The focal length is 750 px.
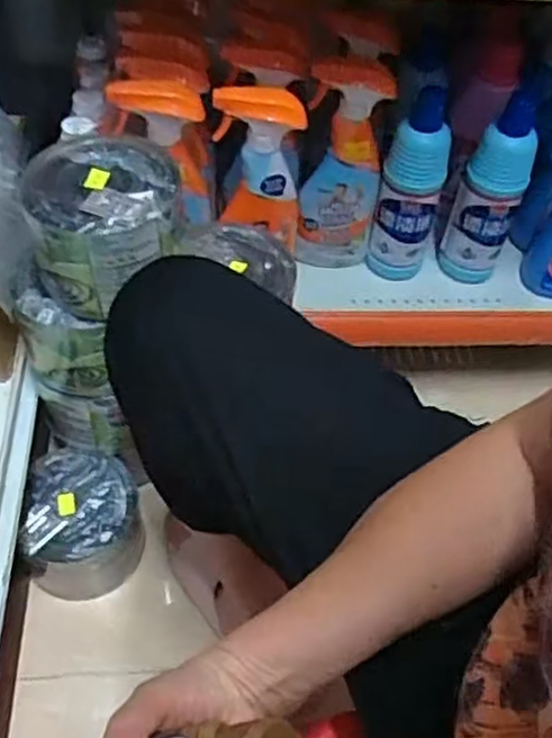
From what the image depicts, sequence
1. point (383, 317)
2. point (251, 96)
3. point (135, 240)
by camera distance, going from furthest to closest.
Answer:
point (383, 317) → point (251, 96) → point (135, 240)

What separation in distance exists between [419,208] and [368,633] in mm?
592

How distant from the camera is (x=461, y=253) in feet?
3.11

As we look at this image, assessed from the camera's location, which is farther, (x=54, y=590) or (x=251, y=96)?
(x=54, y=590)

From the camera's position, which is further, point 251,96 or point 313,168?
point 313,168

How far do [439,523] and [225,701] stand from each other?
0.16 meters

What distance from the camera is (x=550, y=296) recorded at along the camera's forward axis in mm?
974

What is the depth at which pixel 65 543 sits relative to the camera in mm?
775

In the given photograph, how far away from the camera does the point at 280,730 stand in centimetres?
39.1

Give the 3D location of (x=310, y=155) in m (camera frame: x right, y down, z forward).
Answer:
(0.040, -0.245, 0.859)

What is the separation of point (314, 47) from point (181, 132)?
233 millimetres

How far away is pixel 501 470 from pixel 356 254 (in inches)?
23.15

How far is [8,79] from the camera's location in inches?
41.38

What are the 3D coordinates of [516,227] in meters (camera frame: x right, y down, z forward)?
(0.297, -0.174, 0.918)

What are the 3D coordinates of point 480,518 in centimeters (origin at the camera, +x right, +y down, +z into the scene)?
(11.4, 8.3, 41.2)

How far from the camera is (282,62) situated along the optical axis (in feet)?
2.57

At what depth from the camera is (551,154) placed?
90.9 centimetres

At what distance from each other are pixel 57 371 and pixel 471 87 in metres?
0.66

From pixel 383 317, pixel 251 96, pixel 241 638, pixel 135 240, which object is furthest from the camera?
pixel 383 317

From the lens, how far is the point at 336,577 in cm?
43.5

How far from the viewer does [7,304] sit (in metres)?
0.70

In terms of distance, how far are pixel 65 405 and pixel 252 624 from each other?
40.3 cm

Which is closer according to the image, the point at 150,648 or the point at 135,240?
the point at 135,240
